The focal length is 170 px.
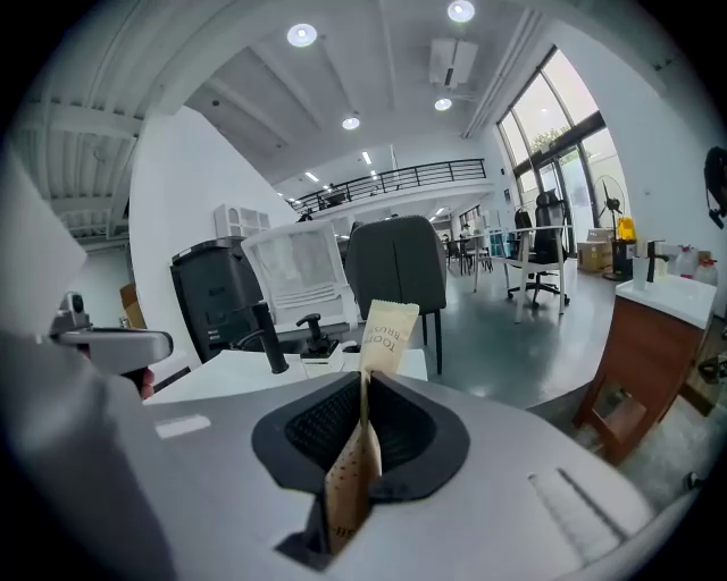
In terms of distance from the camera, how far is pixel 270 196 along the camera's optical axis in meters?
3.058

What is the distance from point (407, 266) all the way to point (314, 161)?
21.559ft

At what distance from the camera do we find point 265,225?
2708mm

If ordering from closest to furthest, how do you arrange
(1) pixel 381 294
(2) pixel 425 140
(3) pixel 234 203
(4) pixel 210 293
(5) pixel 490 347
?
1. (1) pixel 381 294
2. (4) pixel 210 293
3. (5) pixel 490 347
4. (3) pixel 234 203
5. (2) pixel 425 140

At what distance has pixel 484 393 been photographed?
65.9 centimetres

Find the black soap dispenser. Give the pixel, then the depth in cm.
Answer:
(315, 337), 33.0 cm

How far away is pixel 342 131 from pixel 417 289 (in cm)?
650.7

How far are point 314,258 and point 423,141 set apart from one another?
6.490m

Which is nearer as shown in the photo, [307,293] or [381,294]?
[381,294]

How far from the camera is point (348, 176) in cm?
570.7

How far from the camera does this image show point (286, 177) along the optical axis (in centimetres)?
536.8

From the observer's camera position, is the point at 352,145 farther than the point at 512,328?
Yes

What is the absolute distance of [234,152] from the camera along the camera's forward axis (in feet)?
6.867

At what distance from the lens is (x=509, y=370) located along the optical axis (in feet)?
2.391

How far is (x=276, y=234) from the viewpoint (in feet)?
2.136

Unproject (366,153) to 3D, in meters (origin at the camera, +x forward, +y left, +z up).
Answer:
(5.120, 0.000, 4.708)

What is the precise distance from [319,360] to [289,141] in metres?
7.159

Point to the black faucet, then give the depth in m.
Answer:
[265,335], 0.357 m

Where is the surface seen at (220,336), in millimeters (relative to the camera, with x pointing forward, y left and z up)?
(915, 971, -331)
